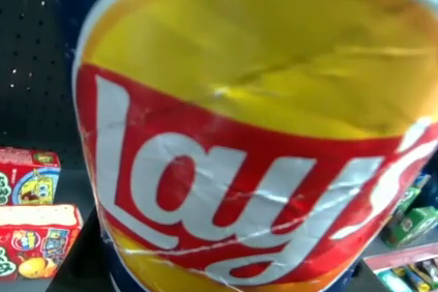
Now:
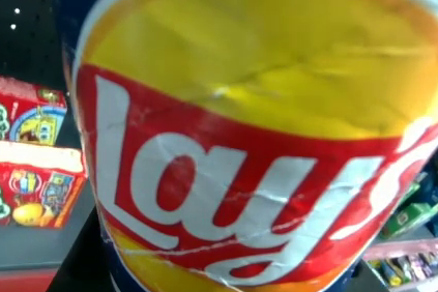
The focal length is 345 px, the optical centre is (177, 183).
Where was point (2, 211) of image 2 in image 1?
[9, 268]
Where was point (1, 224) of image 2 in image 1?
[9, 279]
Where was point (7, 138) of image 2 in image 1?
[10, 200]
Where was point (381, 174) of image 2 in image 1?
on the gripper
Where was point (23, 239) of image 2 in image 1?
[30, 291]
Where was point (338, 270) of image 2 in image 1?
on the gripper
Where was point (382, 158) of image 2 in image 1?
on the gripper
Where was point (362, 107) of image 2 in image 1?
on the gripper
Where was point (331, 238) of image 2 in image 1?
on the gripper
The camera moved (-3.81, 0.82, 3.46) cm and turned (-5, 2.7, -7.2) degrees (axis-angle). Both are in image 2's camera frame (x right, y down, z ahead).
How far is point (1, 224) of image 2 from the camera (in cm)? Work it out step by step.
Match in image 1: (9, 279)
Lens distortion: small
With the camera's turn undone = (9, 279) rotated by (5, -2.7, 7.2) degrees = (-17, 227)
Shift in x = -17 − 1 = -18 px
Pixels from centre = -17 − 177 = -194 px
Depth = (focal length × move right − pixels from centre × move ahead) / shift = (345 × (-3.81) − (-194) × 3.46) / (-18) = (-1314.45 − (-671.24)) / (-18) = -643.21 / (-18) = 35.7 cm
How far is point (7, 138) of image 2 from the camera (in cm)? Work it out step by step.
Match in image 1: (10, 200)
Lens distortion: small
With the camera's turn undone = (10, 200) rotated by (5, -2.7, 7.2) degrees = (-10, 147)
Shift in x = -10 − 7 = -17 px
Pixels from centre = -10 − 177 = -187 px
Depth = (focal length × move right − pixels from centre × move ahead) / shift = (345 × (-3.81) − (-187) × 3.46) / (-17) = (-1314.45 − (-647.02)) / (-17) = -667.43 / (-17) = 39.3 cm
